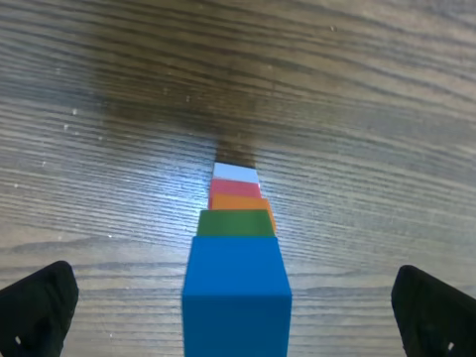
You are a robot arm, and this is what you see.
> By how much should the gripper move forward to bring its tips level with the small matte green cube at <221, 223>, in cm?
2.4 cm
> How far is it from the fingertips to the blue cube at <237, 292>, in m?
0.014 m
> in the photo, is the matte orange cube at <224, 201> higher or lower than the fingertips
higher
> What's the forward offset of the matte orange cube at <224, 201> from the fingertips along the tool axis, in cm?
4.5 cm
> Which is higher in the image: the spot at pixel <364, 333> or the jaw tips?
the jaw tips
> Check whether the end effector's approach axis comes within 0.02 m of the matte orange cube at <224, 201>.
yes
